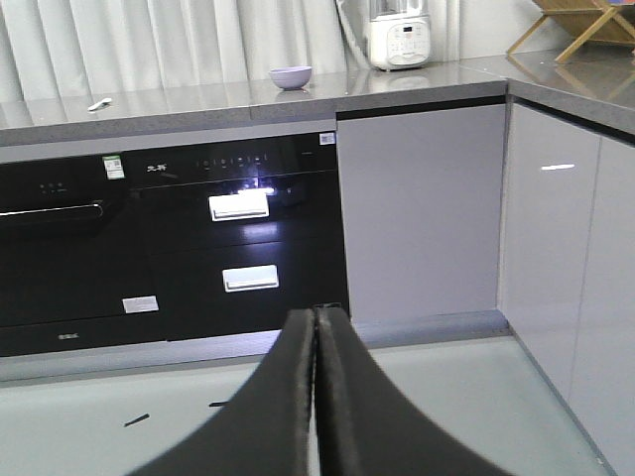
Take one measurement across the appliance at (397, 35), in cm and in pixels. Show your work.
True size ≈ 22.8 cm
Edge pixels: (366, 35), (430, 35)
Apparent size = 430 - 366 = 64 px
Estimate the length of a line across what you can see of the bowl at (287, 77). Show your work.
True size ≈ 11.6 cm
Edge pixels: (271, 77), (310, 77)
Apparent size = 310 - 271 = 39 px
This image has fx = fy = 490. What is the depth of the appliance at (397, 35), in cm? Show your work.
Depth = focal length * true size / apparent size = 490 * 22.8 / 64 = 174.6 cm
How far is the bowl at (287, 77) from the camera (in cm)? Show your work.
Depth = focal length * true size / apparent size = 490 * 11.6 / 39 = 145.7 cm
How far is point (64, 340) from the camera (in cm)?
156.0
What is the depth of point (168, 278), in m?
1.494
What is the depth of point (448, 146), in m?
1.362
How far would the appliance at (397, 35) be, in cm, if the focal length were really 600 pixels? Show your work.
Depth = focal length * true size / apparent size = 600 * 22.8 / 64 = 213.8 cm
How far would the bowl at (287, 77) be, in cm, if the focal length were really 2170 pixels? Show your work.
Depth = focal length * true size / apparent size = 2170 * 11.6 / 39 = 645.4 cm
